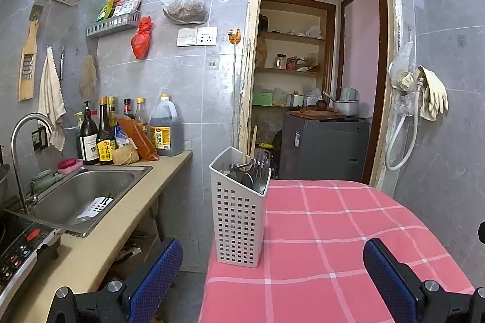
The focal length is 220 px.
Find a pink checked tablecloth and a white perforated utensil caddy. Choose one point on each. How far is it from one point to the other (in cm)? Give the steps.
Pink checked tablecloth: at (323, 284), depth ≈ 29.8 cm
White perforated utensil caddy: at (239, 210), depth ≈ 29.9 cm
Gap across the image ≈ 17.0 cm
Depth gap = 29.9 − 29.8 = 0.1 cm
Total distance = √(gap across the image² + depth gap²) = √(17.0² + 0.1²) = 17.0 cm
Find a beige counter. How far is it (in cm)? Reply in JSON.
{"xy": [110, 242], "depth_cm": 31.6}
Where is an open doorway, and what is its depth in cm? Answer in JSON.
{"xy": [319, 72], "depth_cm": 206.3}
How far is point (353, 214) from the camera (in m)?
0.509
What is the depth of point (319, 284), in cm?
29.8
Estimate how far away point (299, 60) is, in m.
2.022
